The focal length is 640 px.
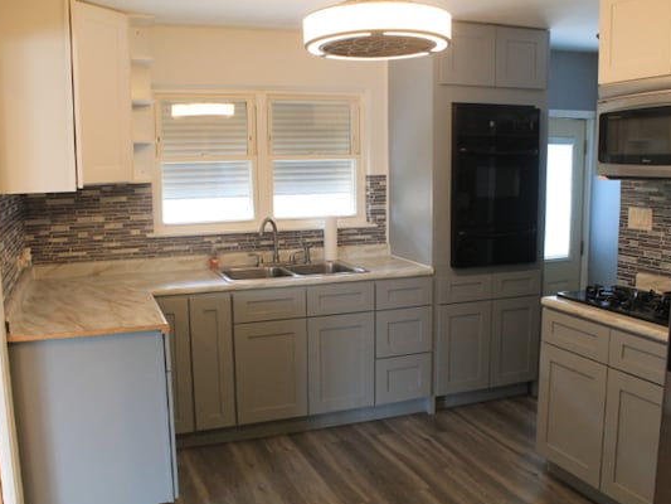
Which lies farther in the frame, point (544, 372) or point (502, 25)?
point (502, 25)

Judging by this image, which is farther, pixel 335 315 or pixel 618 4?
pixel 335 315

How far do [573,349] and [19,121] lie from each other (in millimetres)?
2465

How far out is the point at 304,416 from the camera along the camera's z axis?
3.64 m

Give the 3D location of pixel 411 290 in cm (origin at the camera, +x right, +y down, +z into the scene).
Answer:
(44, 22, 376)

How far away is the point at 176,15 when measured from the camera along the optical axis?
3480 millimetres

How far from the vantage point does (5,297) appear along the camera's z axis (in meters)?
2.61

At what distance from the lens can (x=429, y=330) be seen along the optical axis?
383cm

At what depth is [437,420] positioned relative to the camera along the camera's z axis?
3.81m

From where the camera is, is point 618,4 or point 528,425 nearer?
point 618,4

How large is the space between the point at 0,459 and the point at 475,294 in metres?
2.62

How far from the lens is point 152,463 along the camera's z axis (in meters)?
2.64

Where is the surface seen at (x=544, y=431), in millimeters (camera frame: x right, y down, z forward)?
(989, 849, 3048)

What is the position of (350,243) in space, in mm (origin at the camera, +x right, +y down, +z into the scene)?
(100, -54, 4257)

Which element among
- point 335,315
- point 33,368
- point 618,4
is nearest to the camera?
point 33,368

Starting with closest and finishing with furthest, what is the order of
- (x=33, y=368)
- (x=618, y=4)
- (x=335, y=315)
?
1. (x=33, y=368)
2. (x=618, y=4)
3. (x=335, y=315)

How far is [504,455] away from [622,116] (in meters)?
1.77

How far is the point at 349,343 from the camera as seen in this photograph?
3.66 meters

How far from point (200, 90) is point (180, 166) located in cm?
48

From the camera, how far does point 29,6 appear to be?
7.87 ft

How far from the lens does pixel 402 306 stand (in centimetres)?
376

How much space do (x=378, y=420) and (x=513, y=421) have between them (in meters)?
0.79

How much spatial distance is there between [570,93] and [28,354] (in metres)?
3.98
